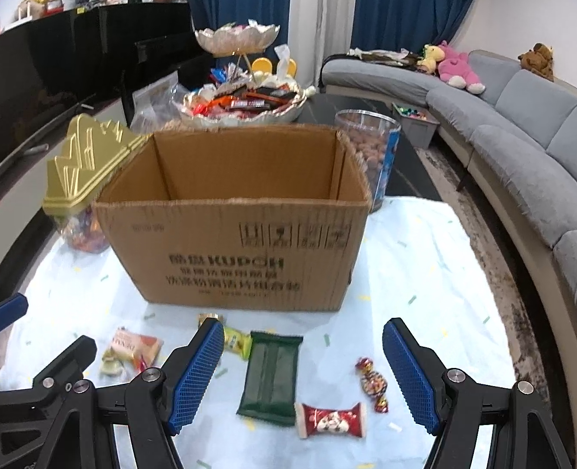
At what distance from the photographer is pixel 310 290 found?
24.9 cm

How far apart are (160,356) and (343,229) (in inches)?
8.91

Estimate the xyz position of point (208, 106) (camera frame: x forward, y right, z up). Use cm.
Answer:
(48.2, -16.6, 26.2)

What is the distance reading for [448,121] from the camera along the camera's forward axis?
1.204 meters

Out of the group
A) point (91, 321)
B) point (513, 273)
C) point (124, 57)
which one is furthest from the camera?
point (124, 57)

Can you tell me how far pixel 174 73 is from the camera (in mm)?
555

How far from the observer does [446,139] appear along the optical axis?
1.307 meters

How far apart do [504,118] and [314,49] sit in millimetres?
1695

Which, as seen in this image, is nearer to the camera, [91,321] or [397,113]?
[91,321]

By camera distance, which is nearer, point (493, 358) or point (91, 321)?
point (493, 358)

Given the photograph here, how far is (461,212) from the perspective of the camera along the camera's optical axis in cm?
106.7

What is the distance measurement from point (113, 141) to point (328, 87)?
169.1 centimetres

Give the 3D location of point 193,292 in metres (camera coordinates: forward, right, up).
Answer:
(0.259, -0.099, -0.058)

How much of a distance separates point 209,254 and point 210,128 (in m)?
0.159

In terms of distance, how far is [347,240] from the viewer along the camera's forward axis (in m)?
0.199

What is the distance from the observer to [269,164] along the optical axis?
0.314m

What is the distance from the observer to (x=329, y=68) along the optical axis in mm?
1615

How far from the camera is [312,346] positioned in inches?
10.01

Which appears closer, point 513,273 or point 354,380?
point 354,380

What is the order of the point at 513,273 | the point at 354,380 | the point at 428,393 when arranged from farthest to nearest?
the point at 513,273 → the point at 354,380 → the point at 428,393

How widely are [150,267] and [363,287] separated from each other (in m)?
0.239

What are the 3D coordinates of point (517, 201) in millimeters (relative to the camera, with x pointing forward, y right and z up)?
(668, 791, 131)

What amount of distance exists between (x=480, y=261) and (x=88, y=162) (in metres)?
1.207
